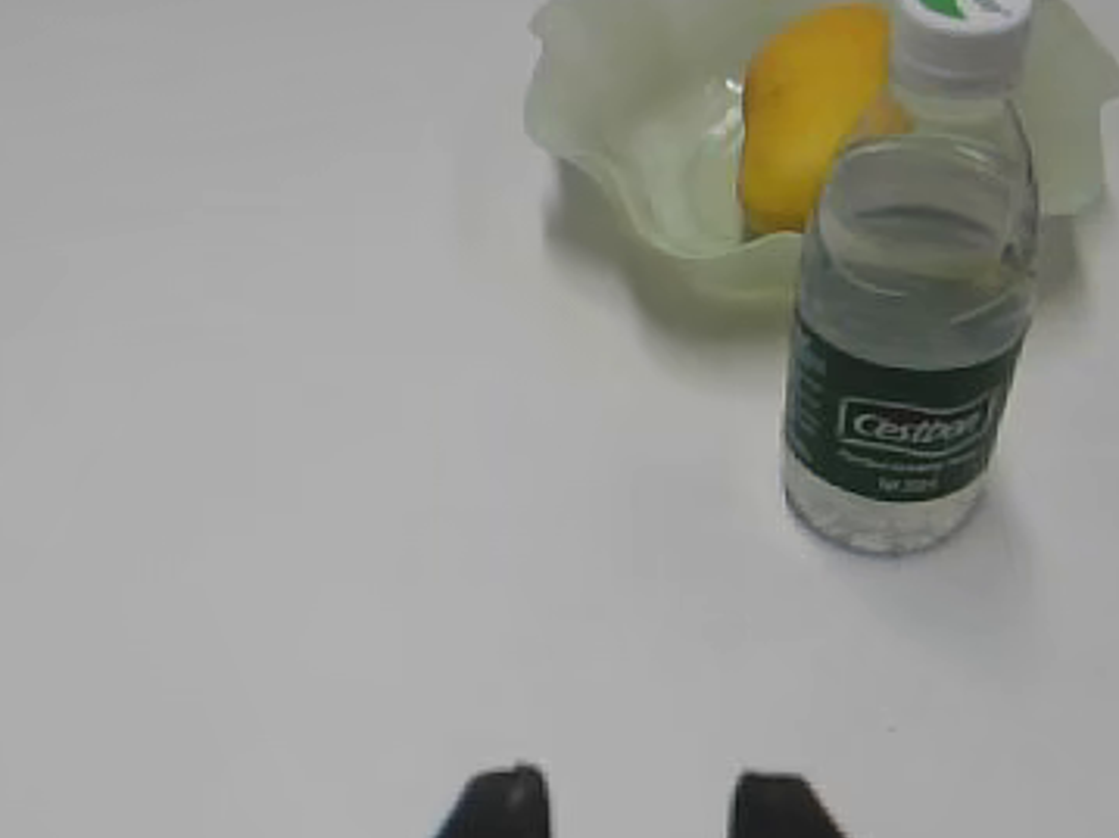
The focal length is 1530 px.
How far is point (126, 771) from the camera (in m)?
0.409
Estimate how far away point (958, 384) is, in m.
0.409
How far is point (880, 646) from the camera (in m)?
0.438
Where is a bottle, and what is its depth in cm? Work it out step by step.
Position in the image: (924, 228)
Endpoints: (804, 241), (1029, 270)
Size in pixels = √((1029 - 804)² + (270 - 241)²) = 227 px
True size ≈ 5.8 cm
Distance from the camera = focal length · true size / size in pixels = 1530 · 5.8 / 227 = 39.1 cm
